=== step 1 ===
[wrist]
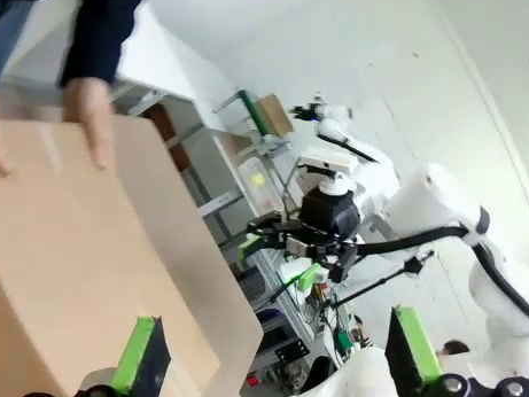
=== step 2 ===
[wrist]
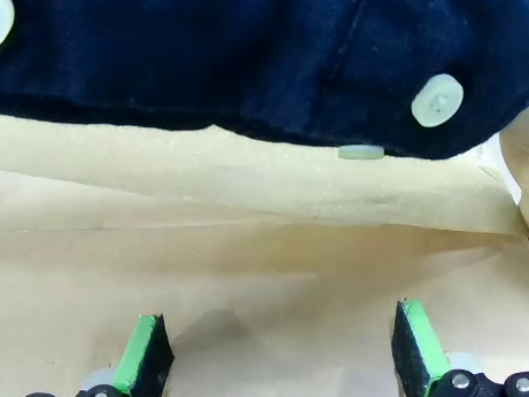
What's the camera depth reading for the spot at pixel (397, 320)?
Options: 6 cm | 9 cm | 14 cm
14 cm
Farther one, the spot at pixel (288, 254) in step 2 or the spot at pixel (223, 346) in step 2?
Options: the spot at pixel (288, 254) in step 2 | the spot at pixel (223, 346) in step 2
the spot at pixel (288, 254) in step 2
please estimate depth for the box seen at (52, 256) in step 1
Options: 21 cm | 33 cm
33 cm
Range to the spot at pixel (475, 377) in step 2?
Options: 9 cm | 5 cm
9 cm
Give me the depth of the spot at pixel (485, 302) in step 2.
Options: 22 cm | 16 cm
16 cm
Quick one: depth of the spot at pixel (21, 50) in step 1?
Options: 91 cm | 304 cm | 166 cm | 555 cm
166 cm
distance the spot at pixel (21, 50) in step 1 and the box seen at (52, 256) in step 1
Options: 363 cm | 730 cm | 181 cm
181 cm
